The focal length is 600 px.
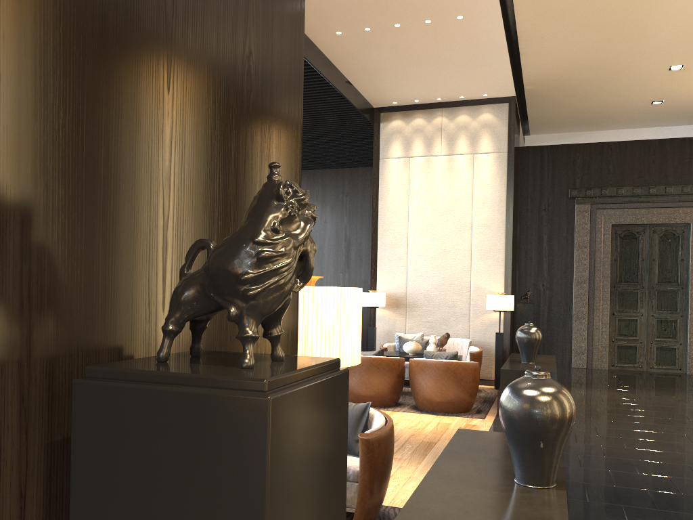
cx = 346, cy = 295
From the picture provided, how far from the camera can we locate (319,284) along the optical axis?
42.0 feet

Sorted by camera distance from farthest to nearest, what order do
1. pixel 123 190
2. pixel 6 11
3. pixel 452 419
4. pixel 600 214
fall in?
1. pixel 600 214
2. pixel 452 419
3. pixel 123 190
4. pixel 6 11

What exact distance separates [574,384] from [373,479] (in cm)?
670

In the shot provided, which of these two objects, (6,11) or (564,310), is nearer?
(6,11)

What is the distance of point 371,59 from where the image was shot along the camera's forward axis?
739 cm

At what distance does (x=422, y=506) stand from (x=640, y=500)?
237 cm

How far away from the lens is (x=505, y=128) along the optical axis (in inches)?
341

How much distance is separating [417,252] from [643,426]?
161 inches

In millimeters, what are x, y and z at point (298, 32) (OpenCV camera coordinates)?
(-107, -583, 1327)

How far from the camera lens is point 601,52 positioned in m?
7.52

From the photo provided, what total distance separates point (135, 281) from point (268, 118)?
518 millimetres

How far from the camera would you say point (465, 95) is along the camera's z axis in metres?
8.64

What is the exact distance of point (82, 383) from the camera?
2.12 ft

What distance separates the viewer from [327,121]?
9224 mm

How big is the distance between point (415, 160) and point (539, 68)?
2124mm

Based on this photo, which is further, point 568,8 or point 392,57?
point 392,57

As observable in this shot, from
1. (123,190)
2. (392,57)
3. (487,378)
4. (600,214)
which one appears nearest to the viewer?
(123,190)

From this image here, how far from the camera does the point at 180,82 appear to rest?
92cm

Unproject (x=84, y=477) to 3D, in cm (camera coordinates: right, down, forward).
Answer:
(-28, 20, 65)

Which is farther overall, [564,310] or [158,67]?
[564,310]

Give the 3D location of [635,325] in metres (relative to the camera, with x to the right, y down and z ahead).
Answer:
(5.30, 0.55, 10.98)

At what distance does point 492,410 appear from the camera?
22.4 ft

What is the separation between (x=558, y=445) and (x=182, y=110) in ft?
6.78
